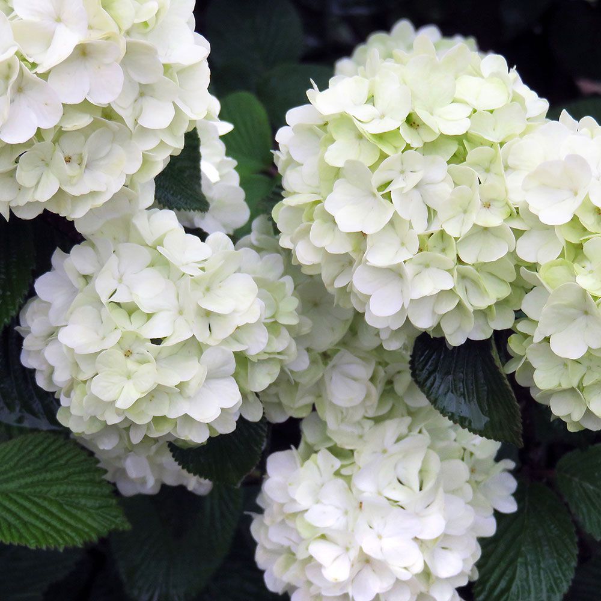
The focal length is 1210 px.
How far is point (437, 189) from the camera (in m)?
0.302
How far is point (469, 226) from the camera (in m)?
0.298
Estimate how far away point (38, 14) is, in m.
0.288
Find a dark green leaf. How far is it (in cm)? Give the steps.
Location: (467, 386)
Edges: (417, 339), (520, 436)
Size in pixels = √((520 - 417)² + (436 - 339)²) = 141 px
Actual size ≈ 3.8 cm
Distance = focal length · actual size / size in pixels = 1210 · 3.8 / 141 = 32.6 cm
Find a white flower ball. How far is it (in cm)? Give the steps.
Location: (410, 189)
Edges: (393, 345), (403, 26)
Size in pixels = √((403 - 393)² + (345 - 26)²) = 319 px
Actual size ≈ 8.1 cm
Distance = focal length · actual size / size in pixels = 1210 · 8.1 / 319 = 30.7 cm
